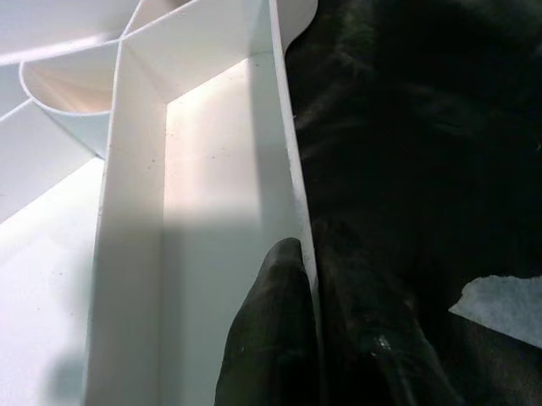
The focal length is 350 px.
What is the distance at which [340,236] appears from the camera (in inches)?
3.18

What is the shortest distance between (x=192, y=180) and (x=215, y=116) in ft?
0.124

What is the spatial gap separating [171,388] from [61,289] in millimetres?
83

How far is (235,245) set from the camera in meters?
0.141

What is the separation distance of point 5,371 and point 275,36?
0.583 ft

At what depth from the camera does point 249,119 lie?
0.548ft

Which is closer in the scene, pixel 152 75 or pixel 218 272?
pixel 218 272

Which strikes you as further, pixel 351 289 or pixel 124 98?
pixel 124 98

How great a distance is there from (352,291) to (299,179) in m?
0.036

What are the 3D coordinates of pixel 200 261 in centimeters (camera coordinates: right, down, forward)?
(-3.1, 2.4, 14.2)

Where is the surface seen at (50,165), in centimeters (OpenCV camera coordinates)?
(-12.4, -2.1, 19.0)

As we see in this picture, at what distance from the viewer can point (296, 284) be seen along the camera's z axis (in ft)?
0.228

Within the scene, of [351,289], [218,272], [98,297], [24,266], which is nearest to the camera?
[351,289]

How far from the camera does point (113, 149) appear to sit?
13.7cm

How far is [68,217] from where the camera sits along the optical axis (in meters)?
0.188

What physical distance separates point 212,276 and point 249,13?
121 millimetres

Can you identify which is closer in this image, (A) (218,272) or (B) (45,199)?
(A) (218,272)

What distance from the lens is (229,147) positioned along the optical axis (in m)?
0.165

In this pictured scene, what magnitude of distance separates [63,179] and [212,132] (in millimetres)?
98

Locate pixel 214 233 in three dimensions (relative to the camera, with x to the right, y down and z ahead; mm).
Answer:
(-25, 13, 146)

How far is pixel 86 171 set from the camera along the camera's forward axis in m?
0.198

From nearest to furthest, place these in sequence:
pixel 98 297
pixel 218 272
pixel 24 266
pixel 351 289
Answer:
pixel 351 289, pixel 98 297, pixel 218 272, pixel 24 266

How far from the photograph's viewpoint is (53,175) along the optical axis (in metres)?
0.194
